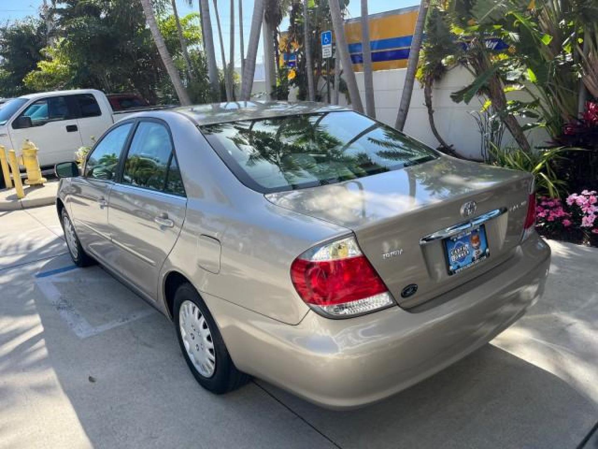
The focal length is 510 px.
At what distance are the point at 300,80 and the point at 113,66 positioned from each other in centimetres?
642

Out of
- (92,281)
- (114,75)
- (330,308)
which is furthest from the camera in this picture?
(114,75)

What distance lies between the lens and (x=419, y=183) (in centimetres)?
277

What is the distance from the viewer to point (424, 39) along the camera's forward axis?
29.2ft

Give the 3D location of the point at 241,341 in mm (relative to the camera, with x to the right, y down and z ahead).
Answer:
(-290, 588, 2580)

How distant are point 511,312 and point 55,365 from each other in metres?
2.96

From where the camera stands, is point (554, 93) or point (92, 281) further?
point (554, 93)

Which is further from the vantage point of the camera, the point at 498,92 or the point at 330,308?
the point at 498,92

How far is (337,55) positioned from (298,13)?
4.59 m

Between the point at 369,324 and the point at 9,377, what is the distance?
2.62 metres

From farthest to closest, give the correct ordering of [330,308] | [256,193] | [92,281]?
[92,281], [256,193], [330,308]

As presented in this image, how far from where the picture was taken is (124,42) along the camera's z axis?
16.3 meters

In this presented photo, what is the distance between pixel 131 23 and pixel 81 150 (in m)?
8.24

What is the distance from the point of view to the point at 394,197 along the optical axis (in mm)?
2564

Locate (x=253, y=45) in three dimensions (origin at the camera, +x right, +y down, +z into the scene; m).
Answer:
(-0.77, -3.03, 8.71)

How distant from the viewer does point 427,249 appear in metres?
2.41

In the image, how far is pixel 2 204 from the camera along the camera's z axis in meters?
8.49

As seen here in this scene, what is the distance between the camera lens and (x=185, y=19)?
56.0 ft

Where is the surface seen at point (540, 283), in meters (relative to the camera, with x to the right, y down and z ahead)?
(1.39, 0.34, 2.95)

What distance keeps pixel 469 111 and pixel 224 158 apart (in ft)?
23.4

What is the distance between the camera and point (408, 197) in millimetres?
2559

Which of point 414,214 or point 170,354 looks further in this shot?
point 170,354

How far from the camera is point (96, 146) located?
4.71 metres
